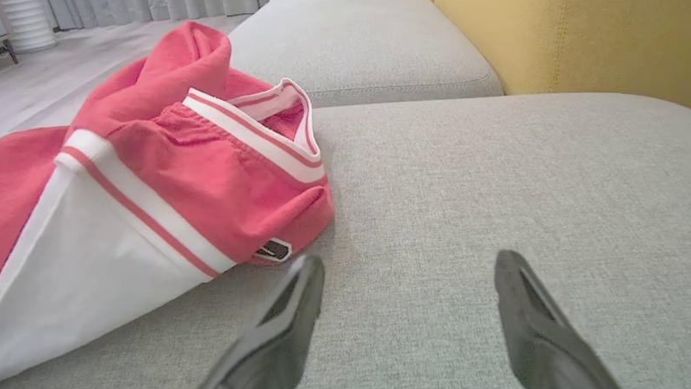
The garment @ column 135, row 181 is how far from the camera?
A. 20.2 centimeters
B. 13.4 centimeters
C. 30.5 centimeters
A
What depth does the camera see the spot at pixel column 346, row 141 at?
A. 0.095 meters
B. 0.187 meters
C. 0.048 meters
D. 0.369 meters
D
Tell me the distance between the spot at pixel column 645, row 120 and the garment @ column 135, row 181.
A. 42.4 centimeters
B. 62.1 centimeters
A
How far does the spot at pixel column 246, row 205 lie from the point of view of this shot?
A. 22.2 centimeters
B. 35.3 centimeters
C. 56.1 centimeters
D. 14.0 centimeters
A
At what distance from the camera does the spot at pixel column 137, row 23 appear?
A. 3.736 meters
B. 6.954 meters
A
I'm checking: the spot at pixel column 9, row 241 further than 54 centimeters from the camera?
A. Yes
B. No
B
